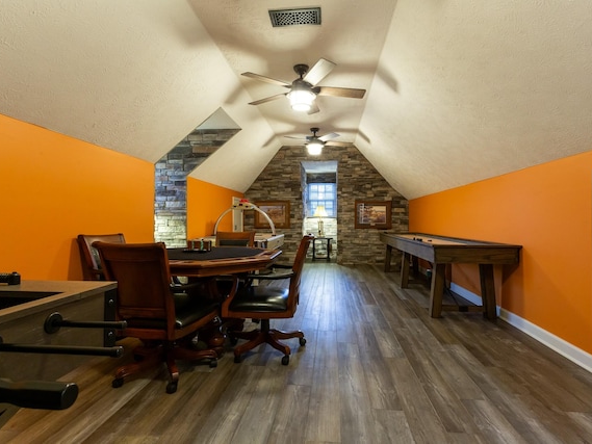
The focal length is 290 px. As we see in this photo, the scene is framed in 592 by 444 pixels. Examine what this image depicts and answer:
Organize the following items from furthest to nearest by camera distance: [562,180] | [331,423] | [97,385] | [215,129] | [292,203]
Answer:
[292,203] → [215,129] → [562,180] → [97,385] → [331,423]

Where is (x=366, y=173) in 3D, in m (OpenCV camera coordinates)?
(1.73, -1.19, 7.14)

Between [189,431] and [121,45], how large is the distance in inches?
102

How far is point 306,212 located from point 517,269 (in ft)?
18.4

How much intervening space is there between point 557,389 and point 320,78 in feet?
9.81

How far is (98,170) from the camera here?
293cm

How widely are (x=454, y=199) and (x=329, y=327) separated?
3030mm

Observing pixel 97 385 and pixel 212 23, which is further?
pixel 212 23

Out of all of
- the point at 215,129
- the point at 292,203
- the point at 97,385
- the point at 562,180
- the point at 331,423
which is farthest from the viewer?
the point at 292,203

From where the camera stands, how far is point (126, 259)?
6.19ft

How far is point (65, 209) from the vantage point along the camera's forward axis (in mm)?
2577

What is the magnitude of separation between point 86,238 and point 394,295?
12.7 feet

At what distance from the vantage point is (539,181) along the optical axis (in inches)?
107

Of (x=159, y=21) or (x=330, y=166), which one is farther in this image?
(x=330, y=166)

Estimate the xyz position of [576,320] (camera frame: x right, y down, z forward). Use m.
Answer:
(2.22, 0.78, 2.29)

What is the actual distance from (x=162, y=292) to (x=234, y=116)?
3085mm

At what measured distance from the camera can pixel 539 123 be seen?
2.26m

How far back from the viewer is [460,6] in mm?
1890

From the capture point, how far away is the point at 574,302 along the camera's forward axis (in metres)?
2.32

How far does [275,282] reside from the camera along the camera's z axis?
5.27 m

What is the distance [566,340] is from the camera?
7.84 feet

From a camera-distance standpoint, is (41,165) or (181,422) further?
(41,165)

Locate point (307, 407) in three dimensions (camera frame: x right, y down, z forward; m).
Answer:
(0.07, 1.12, 1.78)
